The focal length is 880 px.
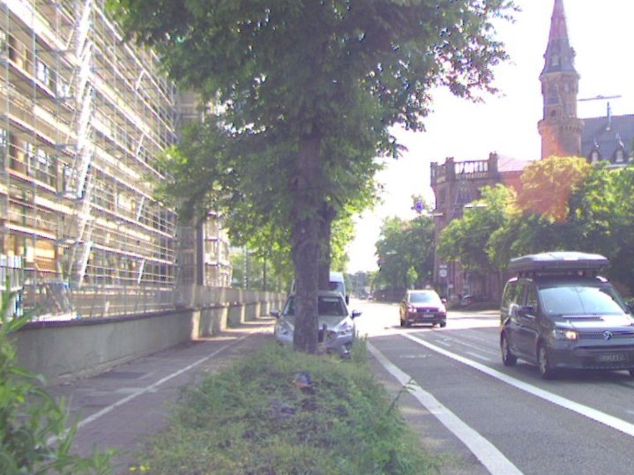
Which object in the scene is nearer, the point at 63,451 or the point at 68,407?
the point at 63,451

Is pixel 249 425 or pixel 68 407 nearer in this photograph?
pixel 249 425

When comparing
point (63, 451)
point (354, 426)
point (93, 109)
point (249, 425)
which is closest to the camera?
point (354, 426)

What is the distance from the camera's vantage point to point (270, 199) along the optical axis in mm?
12318

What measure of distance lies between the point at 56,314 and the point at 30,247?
2588 cm

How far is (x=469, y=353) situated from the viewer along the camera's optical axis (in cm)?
2190

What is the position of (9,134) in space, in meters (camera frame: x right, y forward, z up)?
(-12.25, 35.72, 3.93)

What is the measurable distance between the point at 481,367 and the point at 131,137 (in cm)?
4525

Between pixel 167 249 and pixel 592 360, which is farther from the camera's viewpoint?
pixel 167 249

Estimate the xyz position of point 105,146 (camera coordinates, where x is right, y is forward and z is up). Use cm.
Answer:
(-1207, 5092, 492)

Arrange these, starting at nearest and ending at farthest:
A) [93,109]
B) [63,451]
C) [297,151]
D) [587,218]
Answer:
[63,451] < [297,151] < [93,109] < [587,218]

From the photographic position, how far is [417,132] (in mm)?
23126

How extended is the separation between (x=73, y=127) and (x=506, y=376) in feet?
98.9

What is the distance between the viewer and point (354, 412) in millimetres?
7141

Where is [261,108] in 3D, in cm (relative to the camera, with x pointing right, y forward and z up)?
(-74, 1211, 168)

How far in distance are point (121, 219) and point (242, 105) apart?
42.0m

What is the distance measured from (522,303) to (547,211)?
1811 inches

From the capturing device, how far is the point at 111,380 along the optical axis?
15336mm

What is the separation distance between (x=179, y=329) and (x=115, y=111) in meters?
35.2

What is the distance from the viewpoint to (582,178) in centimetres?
5776

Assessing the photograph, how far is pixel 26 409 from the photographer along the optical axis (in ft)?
36.7

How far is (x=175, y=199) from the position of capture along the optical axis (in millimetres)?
25273

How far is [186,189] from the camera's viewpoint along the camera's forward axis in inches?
1009
